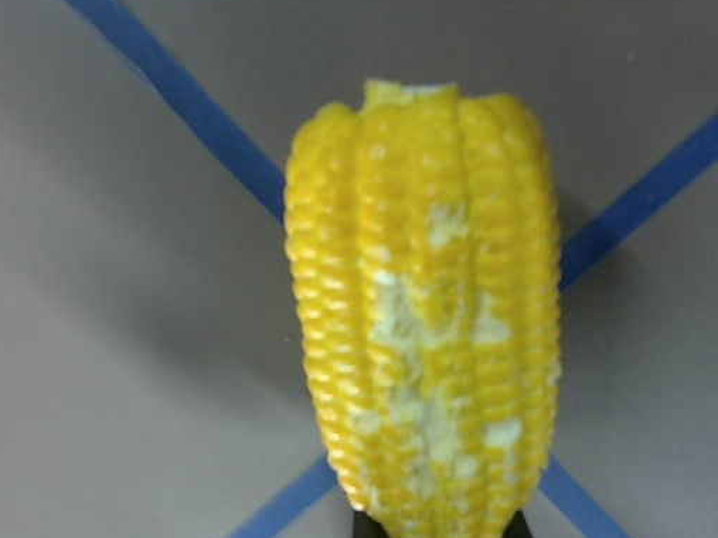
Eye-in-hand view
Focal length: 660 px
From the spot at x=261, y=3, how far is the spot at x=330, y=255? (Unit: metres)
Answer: 0.080 m
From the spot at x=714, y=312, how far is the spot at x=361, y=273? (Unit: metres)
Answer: 0.115 m
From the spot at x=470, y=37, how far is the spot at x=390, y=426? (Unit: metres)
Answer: 0.099 m
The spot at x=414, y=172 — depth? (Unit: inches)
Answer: 4.5 in
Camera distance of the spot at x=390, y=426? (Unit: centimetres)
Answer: 12.2 cm
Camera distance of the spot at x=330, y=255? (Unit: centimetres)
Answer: 12.0 cm
